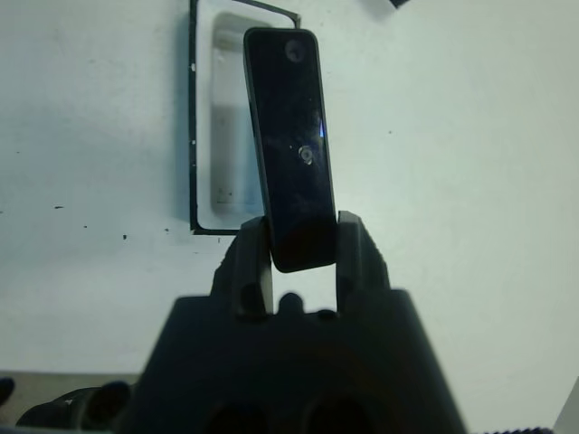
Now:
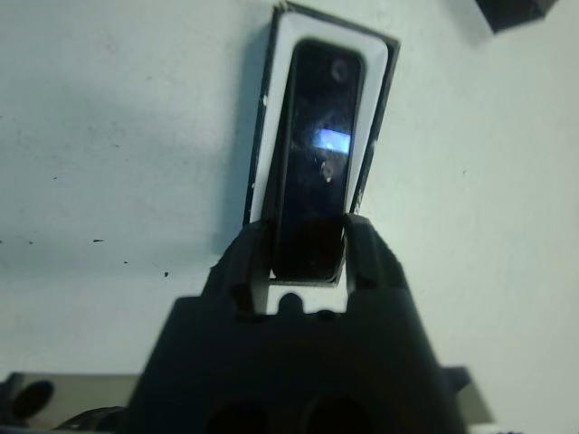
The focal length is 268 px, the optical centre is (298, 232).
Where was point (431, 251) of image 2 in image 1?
[372, 206]
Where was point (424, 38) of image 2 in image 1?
[331, 13]
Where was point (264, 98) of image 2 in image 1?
[192, 65]
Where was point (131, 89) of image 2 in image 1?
[78, 71]
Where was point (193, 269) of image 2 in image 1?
[150, 232]
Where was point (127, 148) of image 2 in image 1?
[78, 122]
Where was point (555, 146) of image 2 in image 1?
[473, 102]
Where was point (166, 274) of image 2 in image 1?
[124, 237]
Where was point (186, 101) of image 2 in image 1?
[126, 78]
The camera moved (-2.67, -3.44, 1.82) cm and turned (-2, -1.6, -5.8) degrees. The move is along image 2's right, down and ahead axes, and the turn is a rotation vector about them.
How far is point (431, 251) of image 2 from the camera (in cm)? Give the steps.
Match in image 1: (372, 206)
Lens distortion: small
Corrected for the turn = (372, 206) rotated by (2, 1.6, 5.8) degrees = (383, 204)
Disparity in x = 383 - 431 = -48 px
Pixels from centre = 383 - 298 = 85 px
Depth = (focal length * move right - pixels from centre * move ahead) / disparity = (268 * (-2.67) - 85 * 1.82) / (-48) = (-715.56 - 154.7) / (-48) = -870.26 / (-48) = 18.1 cm
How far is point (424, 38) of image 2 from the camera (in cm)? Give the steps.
Match in image 1: (331, 13)
Lens distortion: small
Corrected for the turn = (331, 13) rotated by (2, 1.6, 5.8) degrees = (363, 1)
Disparity in x = 363 - 424 = -61 px
Pixels from centre = 363 - 298 = 65 px
Depth = (focal length * move right - pixels from centre * move ahead) / disparity = (268 * (-2.67) - 65 * 1.82) / (-61) = (-715.56 - 118.3) / (-61) = -833.86 / (-61) = 13.7 cm
